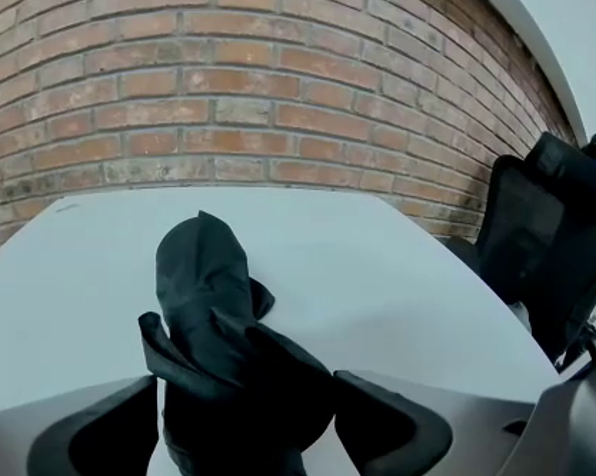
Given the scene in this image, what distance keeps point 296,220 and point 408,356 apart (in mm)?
251

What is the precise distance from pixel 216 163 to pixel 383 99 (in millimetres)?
409

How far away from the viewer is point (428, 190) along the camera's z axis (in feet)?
2.157

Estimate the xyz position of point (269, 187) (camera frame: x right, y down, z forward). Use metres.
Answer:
(-0.062, -0.114, 0.485)

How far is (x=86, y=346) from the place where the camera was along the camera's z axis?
10.6 centimetres

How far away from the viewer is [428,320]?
22.2 cm

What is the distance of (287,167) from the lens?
1.594 ft

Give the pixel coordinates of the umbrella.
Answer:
[215,336]

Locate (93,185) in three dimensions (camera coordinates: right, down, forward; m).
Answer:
(-0.425, -0.134, 0.335)

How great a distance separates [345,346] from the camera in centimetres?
17.5

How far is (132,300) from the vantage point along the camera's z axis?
0.157 metres

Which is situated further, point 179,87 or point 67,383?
point 179,87

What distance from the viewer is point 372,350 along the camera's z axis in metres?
0.176

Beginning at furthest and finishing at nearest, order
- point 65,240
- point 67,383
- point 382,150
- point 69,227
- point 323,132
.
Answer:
point 382,150, point 323,132, point 69,227, point 65,240, point 67,383

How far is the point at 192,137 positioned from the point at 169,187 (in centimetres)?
11.5

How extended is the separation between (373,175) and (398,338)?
0.464m

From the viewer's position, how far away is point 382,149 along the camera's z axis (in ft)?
1.767

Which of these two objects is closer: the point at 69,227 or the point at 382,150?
the point at 69,227
